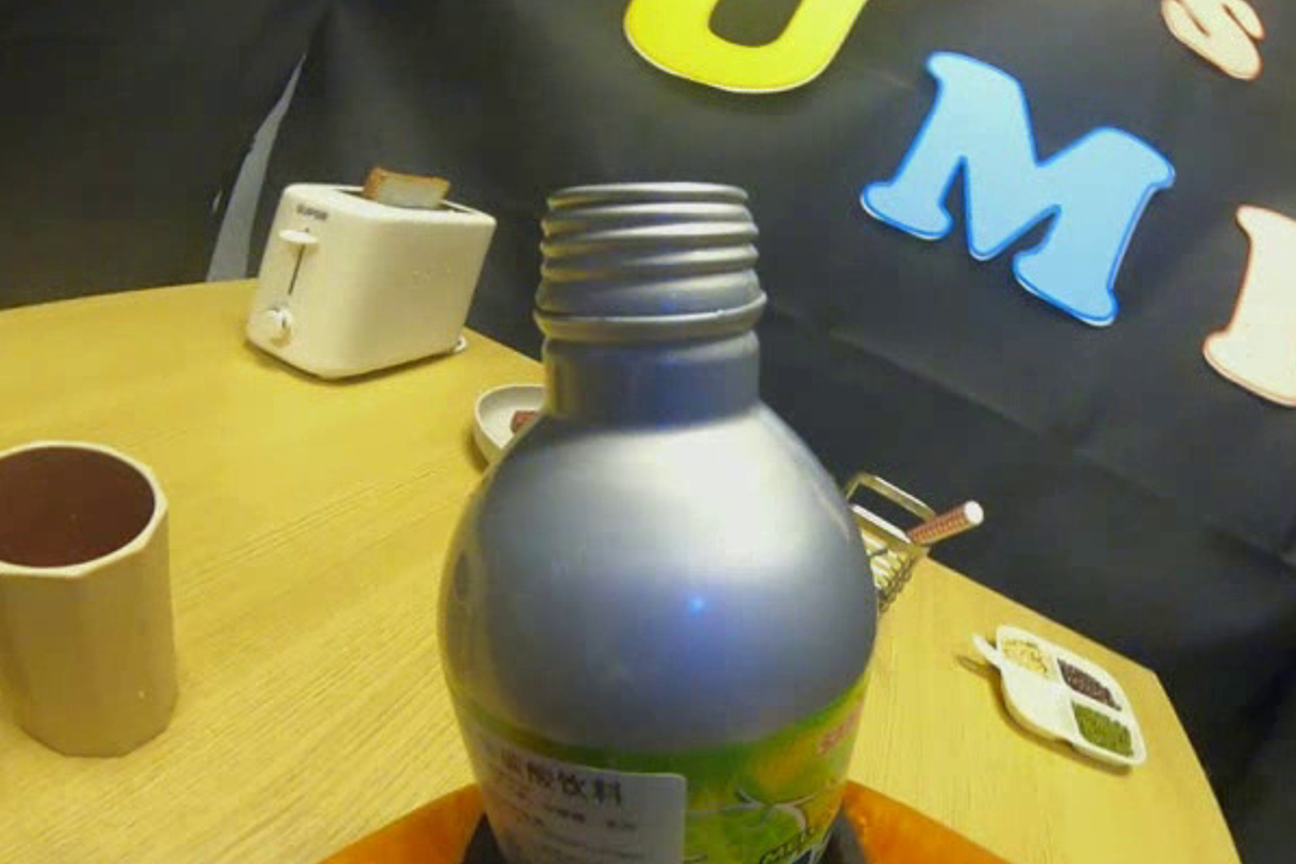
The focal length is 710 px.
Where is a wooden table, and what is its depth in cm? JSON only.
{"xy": [287, 569], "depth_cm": 36.0}
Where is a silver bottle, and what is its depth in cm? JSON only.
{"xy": [656, 569], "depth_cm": 7.8}
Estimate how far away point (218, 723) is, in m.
0.250
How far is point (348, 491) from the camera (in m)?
0.449
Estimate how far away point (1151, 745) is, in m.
0.480
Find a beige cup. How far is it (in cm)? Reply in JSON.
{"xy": [70, 600], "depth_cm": 16.6}
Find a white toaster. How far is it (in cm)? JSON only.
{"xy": [361, 274], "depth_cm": 54.4}
